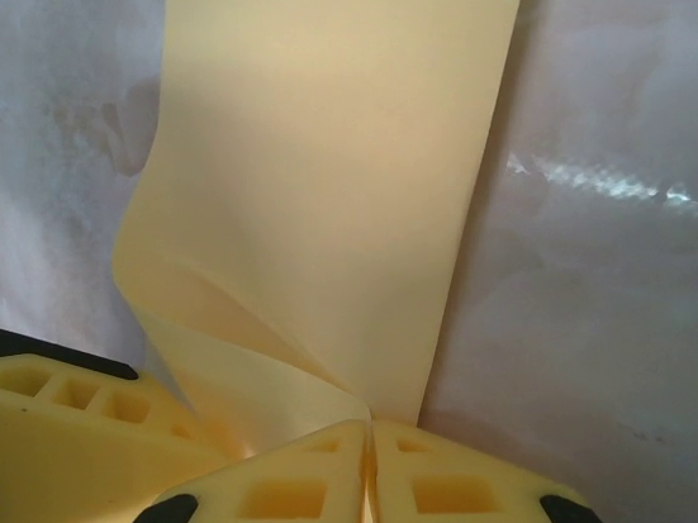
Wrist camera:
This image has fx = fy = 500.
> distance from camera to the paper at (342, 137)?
Somewhere near 3.6 inches.
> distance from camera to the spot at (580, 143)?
Somewhere near 2.6 inches.
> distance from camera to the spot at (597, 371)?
Somewhere near 2.7 inches.
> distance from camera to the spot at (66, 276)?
Somewhere near 7.4 inches.
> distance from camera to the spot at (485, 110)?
Somewhere near 2.9 inches.
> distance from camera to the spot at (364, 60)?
Somewhere near 3.3 inches.
